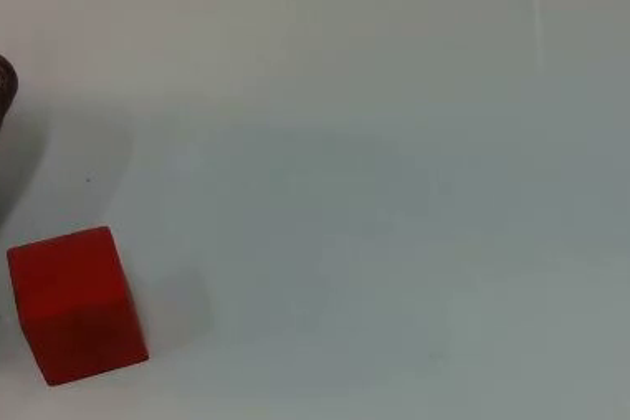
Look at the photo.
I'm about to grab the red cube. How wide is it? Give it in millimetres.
50
